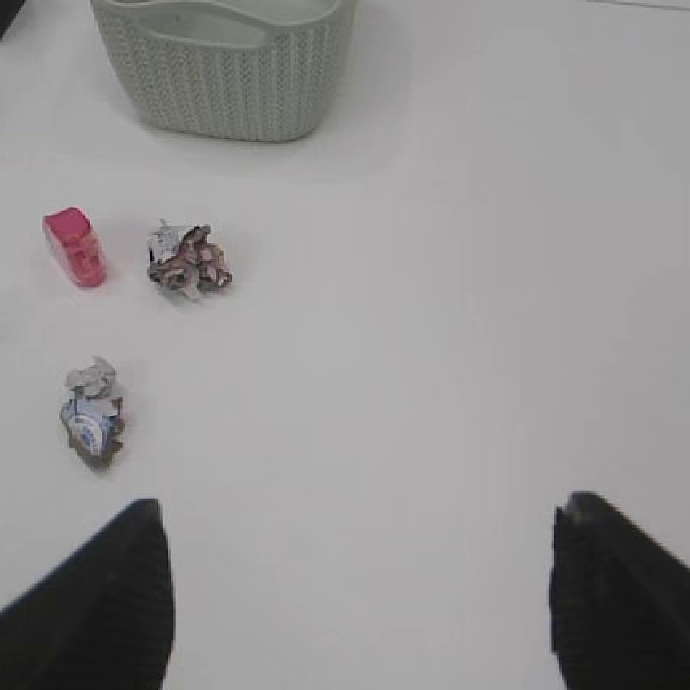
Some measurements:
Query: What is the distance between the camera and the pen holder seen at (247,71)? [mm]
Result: roughly 455 millimetres
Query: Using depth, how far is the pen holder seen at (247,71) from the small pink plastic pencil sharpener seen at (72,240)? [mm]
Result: roughly 143 millimetres
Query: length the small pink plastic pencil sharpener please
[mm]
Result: roughly 41 millimetres
